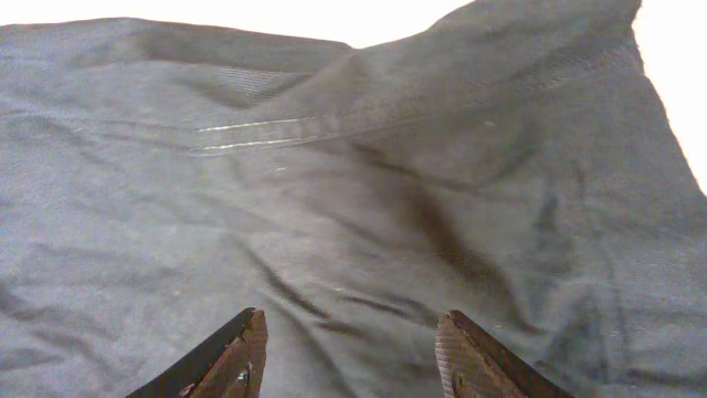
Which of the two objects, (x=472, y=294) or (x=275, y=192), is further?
(x=275, y=192)

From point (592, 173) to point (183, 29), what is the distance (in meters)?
0.23

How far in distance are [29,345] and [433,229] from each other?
33.6 centimetres

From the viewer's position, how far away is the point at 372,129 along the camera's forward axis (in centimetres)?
18.7

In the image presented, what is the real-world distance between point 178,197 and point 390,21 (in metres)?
0.16

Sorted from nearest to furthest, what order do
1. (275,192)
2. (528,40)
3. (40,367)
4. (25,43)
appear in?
(528,40)
(275,192)
(25,43)
(40,367)

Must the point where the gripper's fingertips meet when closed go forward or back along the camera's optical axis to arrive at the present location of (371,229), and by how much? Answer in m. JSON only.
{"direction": "forward", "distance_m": 0.101}

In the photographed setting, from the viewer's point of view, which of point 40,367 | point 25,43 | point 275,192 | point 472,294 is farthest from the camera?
point 40,367

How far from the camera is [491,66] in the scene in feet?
0.55

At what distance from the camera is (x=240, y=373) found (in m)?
0.08

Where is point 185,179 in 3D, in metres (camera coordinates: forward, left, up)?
(0.222, 0.103, 0.011)

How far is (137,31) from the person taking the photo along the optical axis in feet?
0.70

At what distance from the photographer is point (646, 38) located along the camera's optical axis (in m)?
0.15

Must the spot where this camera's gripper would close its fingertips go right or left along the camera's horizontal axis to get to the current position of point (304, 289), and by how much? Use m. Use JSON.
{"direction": "left", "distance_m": 0.027}

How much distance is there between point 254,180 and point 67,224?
15.7 cm

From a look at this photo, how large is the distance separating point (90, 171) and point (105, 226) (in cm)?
3.8

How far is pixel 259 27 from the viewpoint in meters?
0.19

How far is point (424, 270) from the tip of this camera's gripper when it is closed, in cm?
10.5

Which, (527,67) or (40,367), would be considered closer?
(527,67)

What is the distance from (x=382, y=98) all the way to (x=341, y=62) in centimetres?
2.9

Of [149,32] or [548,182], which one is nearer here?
[548,182]

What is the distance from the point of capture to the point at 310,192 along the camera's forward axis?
0.662 feet

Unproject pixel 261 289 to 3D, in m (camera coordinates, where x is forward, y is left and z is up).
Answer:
(0.221, 0.055, -0.056)

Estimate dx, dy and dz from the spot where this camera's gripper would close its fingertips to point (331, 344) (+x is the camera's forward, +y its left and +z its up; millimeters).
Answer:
(120, 11, -53)

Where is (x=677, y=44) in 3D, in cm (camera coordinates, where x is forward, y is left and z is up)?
(14.8, -13.6, 6.3)

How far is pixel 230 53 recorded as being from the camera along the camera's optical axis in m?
0.20

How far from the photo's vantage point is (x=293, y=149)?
0.20 meters
